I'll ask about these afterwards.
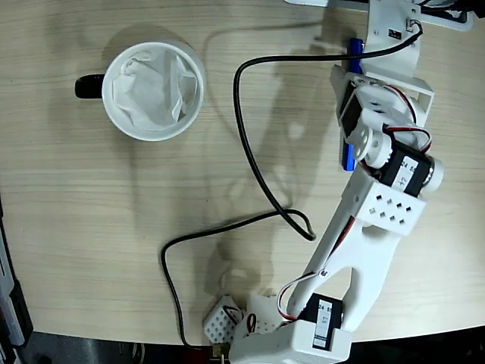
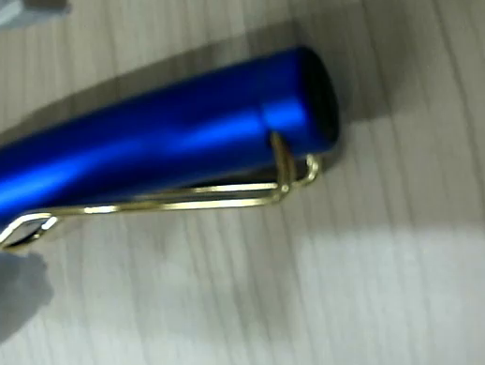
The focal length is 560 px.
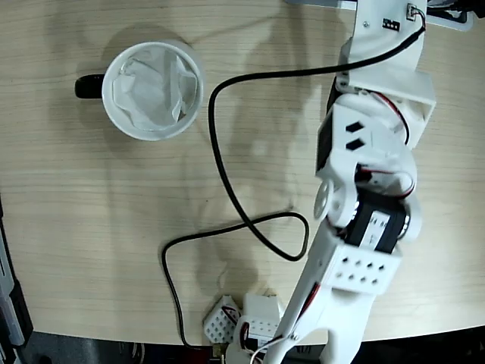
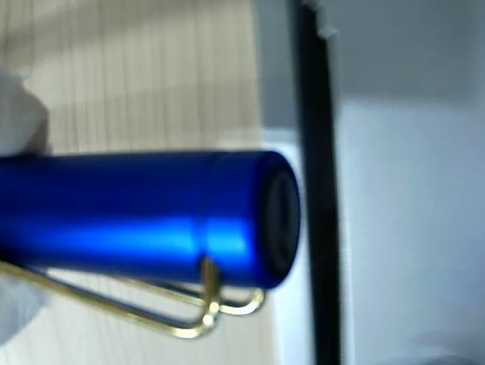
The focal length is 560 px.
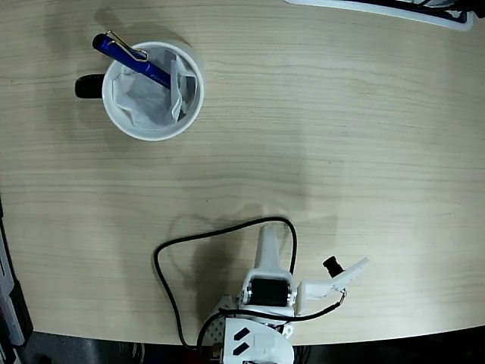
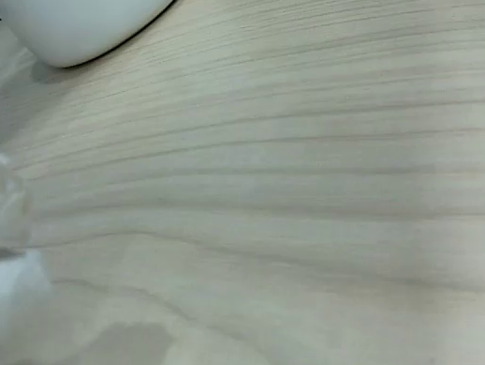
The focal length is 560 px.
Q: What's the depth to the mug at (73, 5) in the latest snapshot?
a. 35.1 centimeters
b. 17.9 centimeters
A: b
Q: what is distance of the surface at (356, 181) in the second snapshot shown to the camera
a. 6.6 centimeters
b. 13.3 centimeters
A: a
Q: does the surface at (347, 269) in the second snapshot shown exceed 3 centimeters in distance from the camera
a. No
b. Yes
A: b
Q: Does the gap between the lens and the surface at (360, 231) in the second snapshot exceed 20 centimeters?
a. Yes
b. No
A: b
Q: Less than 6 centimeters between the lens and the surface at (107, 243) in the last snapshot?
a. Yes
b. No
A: b
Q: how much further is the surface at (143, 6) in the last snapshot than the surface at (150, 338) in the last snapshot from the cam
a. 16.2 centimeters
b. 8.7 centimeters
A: b
